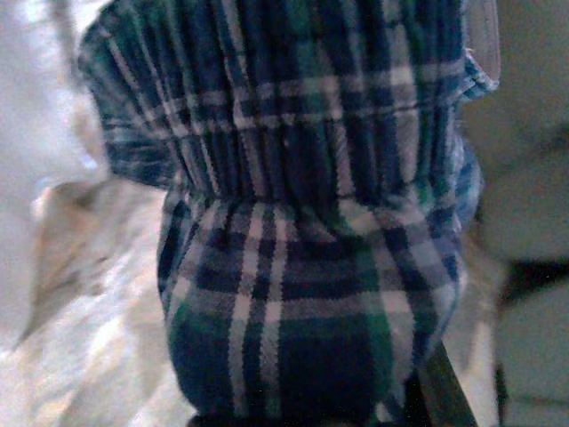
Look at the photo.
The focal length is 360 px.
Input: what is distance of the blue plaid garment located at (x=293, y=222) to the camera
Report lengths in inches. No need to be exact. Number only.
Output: 3
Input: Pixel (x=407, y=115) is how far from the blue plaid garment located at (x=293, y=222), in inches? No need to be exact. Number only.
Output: 1
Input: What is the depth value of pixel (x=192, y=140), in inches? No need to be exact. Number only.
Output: 3
